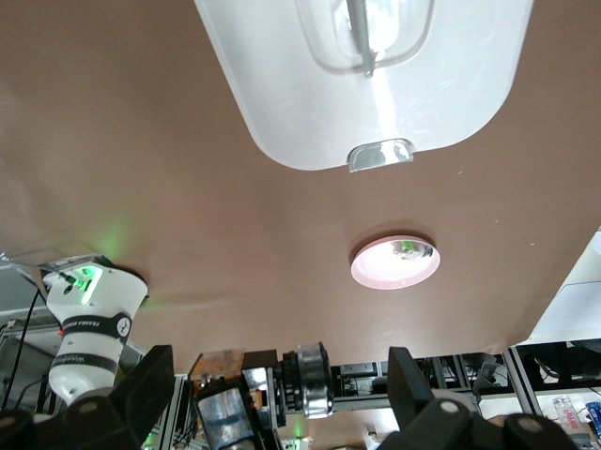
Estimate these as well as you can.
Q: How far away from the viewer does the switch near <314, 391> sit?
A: Roughly 28.6 cm from the viewpoint.
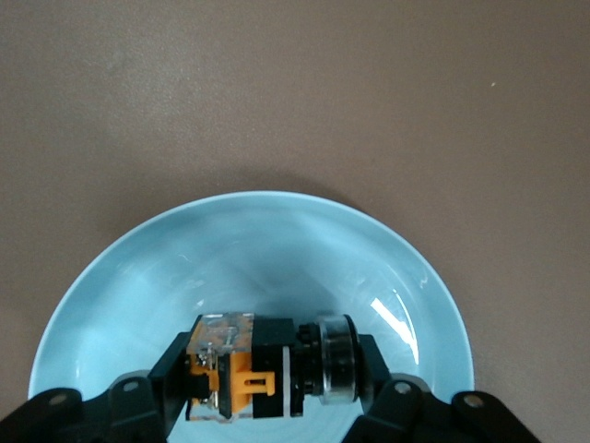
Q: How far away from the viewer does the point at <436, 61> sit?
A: Roughly 16.3 cm from the viewpoint.
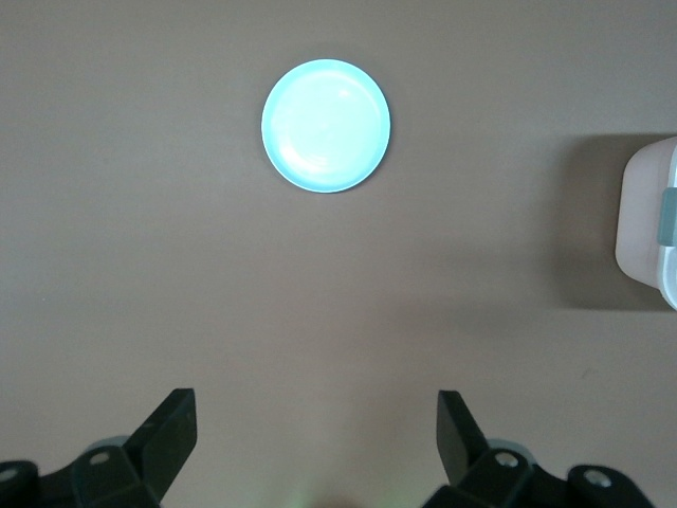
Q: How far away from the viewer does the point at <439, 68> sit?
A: Roughly 58.5 cm from the viewpoint.
